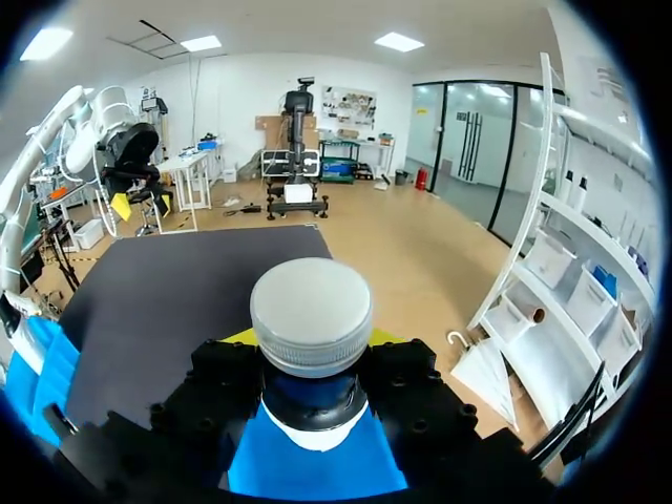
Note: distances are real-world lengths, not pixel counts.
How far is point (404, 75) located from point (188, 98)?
4285 millimetres

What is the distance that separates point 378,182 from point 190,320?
4055 mm

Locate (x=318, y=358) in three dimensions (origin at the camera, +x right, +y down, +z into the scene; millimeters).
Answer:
(-2, 36, 64)

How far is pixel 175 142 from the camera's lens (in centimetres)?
313.4

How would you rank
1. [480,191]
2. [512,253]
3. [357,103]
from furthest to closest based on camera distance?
[357,103]
[480,191]
[512,253]

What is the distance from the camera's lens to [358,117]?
12.449 feet

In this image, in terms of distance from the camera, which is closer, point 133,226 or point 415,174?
point 133,226

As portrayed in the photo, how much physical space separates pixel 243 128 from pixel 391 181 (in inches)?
116.74

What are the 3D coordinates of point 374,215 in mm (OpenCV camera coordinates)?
(614, -373, 2667)

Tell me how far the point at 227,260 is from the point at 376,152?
440.1 centimetres

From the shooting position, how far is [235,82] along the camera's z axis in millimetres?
2901

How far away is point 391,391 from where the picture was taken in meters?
0.062

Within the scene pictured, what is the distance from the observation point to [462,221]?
279.5 cm

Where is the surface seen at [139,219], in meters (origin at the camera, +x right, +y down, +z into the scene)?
(-2.419, -0.343, 2.146)

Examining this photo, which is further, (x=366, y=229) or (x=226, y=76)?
(x=226, y=76)

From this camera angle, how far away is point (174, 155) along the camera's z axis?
325.9 centimetres

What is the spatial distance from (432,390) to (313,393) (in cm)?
4.5

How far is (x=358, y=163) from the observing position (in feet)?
13.137

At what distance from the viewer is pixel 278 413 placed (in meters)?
0.082

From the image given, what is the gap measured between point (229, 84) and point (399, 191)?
142.15 inches

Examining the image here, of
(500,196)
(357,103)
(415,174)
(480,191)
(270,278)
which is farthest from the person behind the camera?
(415,174)

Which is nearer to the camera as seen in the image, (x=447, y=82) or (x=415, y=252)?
(x=415, y=252)

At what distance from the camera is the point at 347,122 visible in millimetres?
3814
